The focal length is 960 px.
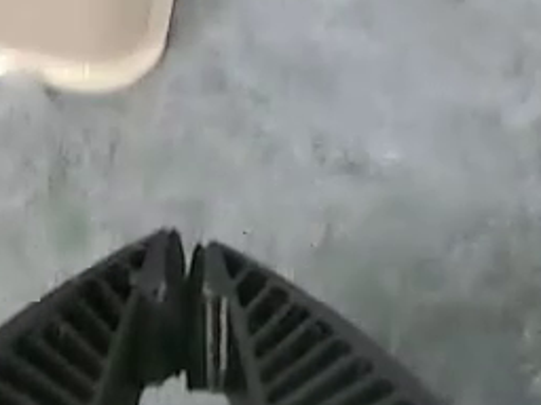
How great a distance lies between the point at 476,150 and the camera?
0.847 ft

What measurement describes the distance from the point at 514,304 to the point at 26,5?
140 millimetres

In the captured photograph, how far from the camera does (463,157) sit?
0.257 m

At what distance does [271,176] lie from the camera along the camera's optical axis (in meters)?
0.249

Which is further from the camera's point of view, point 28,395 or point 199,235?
point 199,235

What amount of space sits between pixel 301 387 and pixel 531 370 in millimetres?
150

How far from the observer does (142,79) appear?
0.256 m

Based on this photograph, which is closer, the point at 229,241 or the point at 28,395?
the point at 28,395

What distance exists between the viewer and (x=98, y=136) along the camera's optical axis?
0.813 feet

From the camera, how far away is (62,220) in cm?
23.8

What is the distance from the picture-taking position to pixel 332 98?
10.24 inches

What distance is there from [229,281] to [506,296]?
0.142 metres

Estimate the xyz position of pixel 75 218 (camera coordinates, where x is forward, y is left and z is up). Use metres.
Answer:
(0.239, 0.049, -0.004)

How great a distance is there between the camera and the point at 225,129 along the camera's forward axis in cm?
25.3

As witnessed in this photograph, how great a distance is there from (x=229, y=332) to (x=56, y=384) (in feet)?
0.070

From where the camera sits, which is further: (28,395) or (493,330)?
(493,330)

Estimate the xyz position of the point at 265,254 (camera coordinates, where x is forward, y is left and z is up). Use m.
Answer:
(0.241, 0.001, -0.013)

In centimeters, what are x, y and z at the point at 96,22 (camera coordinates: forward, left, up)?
(23.4, 4.3, 4.5)

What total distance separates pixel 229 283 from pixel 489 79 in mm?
171

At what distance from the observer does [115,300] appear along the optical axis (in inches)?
4.51

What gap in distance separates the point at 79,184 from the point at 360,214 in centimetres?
7.2
